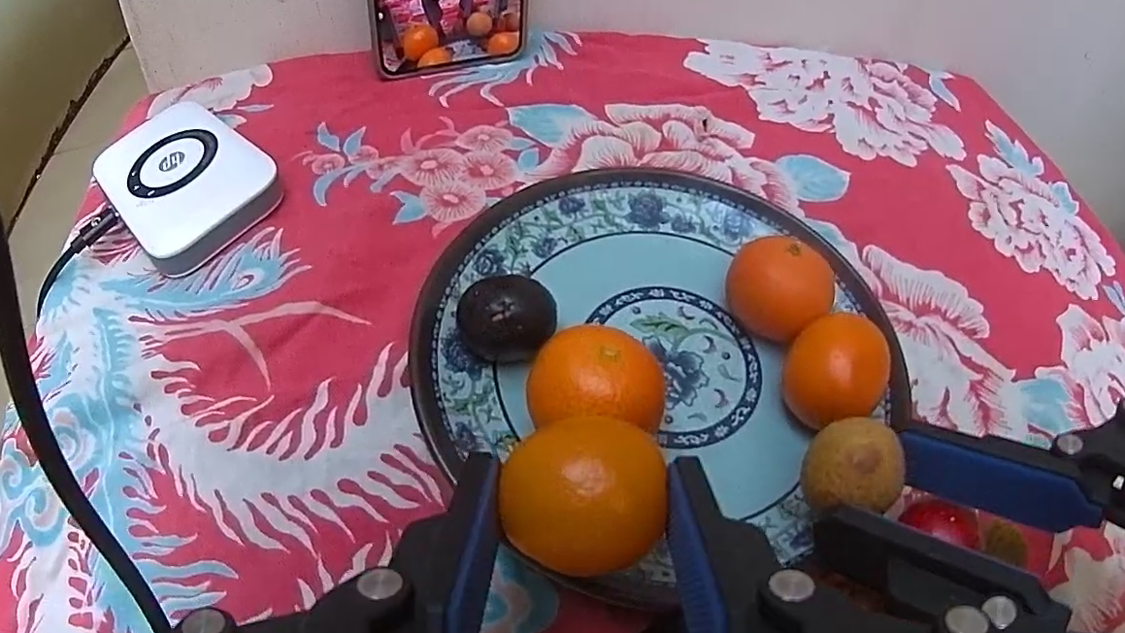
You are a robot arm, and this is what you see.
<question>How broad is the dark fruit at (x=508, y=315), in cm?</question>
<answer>about 3 cm</answer>
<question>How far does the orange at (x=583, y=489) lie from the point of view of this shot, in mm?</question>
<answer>about 107 mm</answer>
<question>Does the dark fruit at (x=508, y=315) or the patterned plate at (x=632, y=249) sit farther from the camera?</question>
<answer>the patterned plate</answer>
